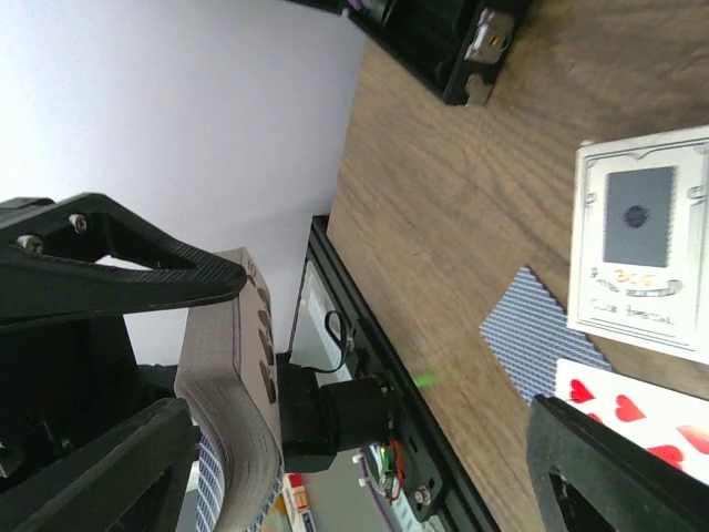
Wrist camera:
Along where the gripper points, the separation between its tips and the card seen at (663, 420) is 7.4 cm.
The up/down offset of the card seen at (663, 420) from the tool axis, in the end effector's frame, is 7.2 cm down.
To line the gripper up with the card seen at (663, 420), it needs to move 13.7 cm to the right.
